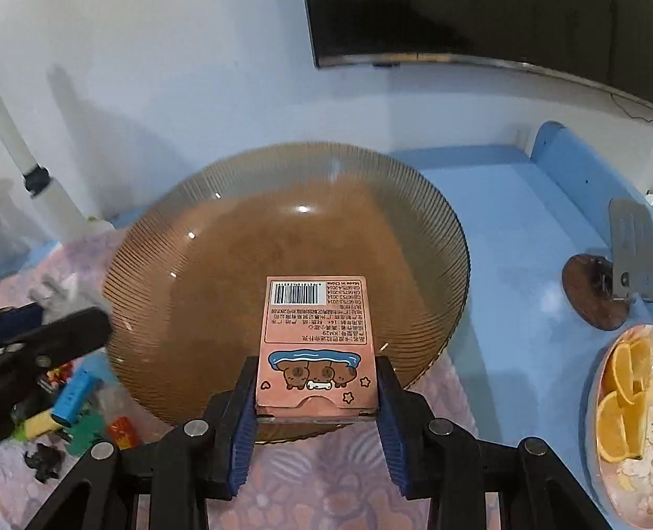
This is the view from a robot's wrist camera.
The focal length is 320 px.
Q: how far away is pixel column 587, row 258 from the camera in this shot
A: 27.4 cm
Q: which is nearer, pixel column 115, row 133 or pixel column 340, row 306
A: pixel column 340, row 306
Q: How far off is pixel column 547, row 352 from whoever took this picture?
A: 22.6 cm
Q: What depth would a depth sensor at the camera report for pixel column 281, row 410?
A: 9.7 cm
Q: What's the spatial distance between pixel column 547, row 352 and pixel column 539, row 59?
A: 29.5 cm
